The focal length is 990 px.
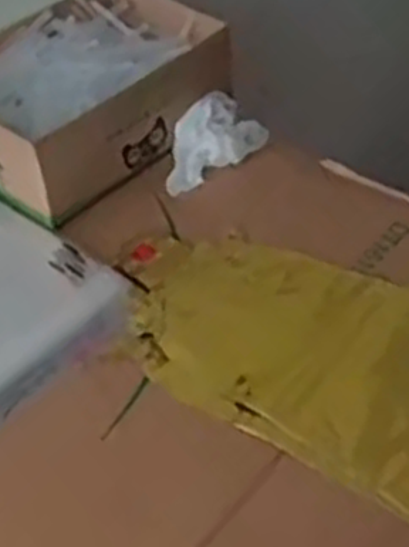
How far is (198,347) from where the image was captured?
1.857 ft

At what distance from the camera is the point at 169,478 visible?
0.516 metres

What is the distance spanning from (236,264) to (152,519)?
0.169m

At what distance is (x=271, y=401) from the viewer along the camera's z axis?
0.541 m

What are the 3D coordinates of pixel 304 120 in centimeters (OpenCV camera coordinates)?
(10.2, -15.7, 100.0)

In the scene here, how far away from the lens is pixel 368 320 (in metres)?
0.577

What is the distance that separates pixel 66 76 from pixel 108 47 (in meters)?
0.044

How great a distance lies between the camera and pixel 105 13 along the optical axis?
28.29 inches

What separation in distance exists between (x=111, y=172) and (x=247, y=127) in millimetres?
107

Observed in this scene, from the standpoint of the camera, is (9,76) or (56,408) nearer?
(56,408)

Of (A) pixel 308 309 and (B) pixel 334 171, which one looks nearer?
(A) pixel 308 309

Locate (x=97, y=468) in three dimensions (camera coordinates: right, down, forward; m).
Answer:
(-0.055, 0.098, 0.522)

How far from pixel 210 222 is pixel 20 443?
192 mm

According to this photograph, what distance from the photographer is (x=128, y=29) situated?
722 millimetres

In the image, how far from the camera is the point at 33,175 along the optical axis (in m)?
0.623

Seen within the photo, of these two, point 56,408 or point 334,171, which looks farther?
point 334,171

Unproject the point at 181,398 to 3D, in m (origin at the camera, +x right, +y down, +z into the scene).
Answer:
(-0.013, 0.066, 0.546)

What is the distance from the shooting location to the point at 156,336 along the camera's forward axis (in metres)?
0.575

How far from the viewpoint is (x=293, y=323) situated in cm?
57.1

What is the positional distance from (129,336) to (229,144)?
0.165 metres

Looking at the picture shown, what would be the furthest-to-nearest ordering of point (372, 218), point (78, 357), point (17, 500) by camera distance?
point (372, 218) → point (78, 357) → point (17, 500)

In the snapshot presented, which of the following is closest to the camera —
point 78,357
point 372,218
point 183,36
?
point 78,357

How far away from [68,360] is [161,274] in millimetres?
78
